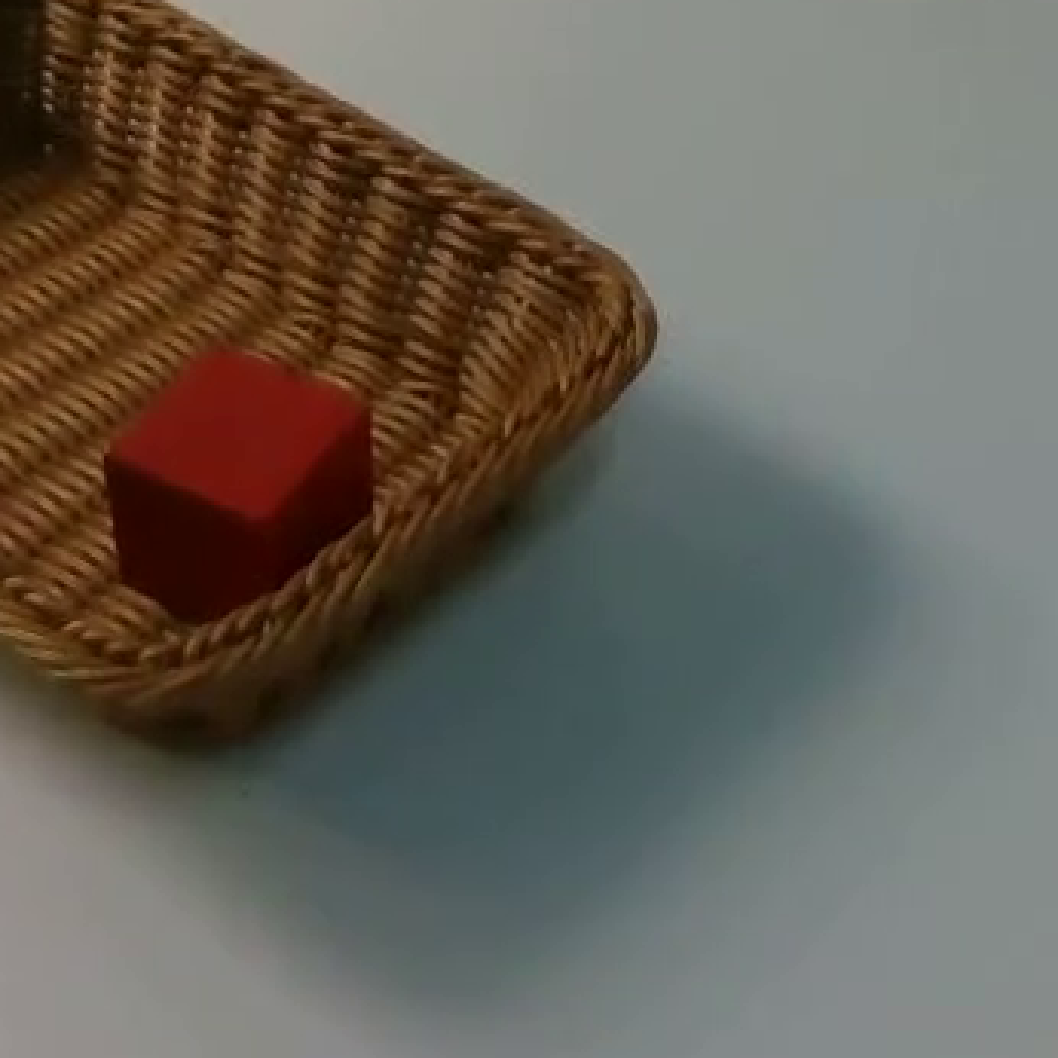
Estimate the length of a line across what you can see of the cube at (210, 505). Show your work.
Physical span ≈ 7.6 cm
Endpoints: (130, 586), (329, 387)
Apparent span = √((329 - 130)² + (586 - 387)²) = 281 px
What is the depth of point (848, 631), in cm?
51.0
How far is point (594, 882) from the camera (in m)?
0.454
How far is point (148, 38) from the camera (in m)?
0.584
